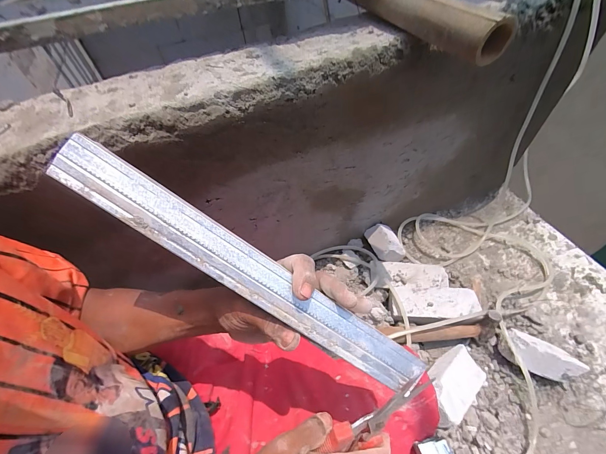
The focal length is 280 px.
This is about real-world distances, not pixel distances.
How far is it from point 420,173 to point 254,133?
0.481 meters

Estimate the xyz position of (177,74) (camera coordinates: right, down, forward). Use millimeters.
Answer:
(-199, -241, 442)

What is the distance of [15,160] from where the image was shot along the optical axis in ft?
1.158

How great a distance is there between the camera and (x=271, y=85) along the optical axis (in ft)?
1.383

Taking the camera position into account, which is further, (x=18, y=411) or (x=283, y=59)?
(x=283, y=59)

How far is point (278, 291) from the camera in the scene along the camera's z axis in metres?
0.227

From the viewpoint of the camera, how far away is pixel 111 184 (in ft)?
0.676

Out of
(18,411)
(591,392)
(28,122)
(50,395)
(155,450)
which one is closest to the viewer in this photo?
(18,411)

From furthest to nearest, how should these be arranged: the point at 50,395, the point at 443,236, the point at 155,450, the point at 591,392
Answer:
the point at 443,236, the point at 591,392, the point at 155,450, the point at 50,395

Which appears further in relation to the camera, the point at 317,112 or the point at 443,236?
the point at 443,236

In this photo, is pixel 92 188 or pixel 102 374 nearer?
pixel 92 188

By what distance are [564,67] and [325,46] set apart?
598mm

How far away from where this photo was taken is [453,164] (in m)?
0.777

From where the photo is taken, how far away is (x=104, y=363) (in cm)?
28.2

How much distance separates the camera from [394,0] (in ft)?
1.442

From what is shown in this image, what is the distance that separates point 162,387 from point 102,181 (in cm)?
27.6

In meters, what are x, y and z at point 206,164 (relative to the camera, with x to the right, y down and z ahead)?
(-0.159, -0.102, 0.461)

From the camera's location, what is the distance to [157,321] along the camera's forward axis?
0.313 m

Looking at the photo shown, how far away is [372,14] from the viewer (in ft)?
1.669

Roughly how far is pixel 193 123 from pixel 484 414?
2.486ft

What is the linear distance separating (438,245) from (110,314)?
0.824 meters

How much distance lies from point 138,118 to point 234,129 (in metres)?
0.130

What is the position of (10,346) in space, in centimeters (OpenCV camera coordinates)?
(-21.1, 8.6, 20.2)
